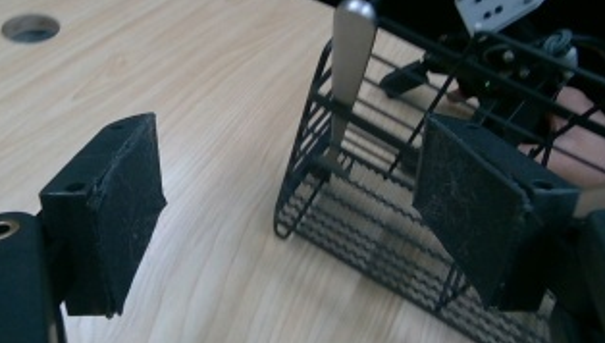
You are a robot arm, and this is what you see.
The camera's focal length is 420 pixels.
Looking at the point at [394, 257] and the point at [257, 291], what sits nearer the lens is the point at [257, 291].
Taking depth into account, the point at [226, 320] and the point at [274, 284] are 37 mm apart.
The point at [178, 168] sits 298 mm from the camera.
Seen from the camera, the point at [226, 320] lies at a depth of 237 mm.
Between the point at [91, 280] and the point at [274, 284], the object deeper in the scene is the point at [274, 284].
